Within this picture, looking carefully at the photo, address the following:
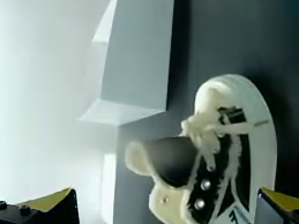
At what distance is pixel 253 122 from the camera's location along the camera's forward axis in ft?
0.751

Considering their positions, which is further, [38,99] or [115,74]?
[38,99]

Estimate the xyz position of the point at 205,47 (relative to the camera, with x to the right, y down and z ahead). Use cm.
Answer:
(9.3, -10.9, 39.9)

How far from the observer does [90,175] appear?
5.164 feet

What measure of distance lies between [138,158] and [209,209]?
0.277 feet

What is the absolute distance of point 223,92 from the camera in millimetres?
253

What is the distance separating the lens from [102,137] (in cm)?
162.3

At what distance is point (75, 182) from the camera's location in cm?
153.4

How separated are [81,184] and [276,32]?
1.543 meters

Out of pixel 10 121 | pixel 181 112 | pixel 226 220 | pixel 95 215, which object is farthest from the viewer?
pixel 95 215

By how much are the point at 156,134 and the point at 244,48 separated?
0.294 m

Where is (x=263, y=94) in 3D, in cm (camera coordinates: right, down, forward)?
(13.1, -2.1, 26.0)

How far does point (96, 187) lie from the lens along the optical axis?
5.194 ft

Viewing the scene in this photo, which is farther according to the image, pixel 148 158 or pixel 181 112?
pixel 181 112

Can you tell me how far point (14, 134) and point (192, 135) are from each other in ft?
4.932

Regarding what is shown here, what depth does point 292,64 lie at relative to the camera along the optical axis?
0.223 meters

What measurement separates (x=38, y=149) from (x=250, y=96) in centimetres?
150.1

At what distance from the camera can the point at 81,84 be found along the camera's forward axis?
1613mm

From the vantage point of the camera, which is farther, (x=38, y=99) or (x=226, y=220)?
(x=38, y=99)

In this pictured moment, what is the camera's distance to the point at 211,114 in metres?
0.238

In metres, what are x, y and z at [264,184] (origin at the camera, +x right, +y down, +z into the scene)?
(0.115, 0.074, 0.219)

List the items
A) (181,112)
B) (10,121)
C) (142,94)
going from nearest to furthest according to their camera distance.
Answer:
(181,112)
(142,94)
(10,121)

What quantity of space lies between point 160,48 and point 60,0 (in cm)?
144.1
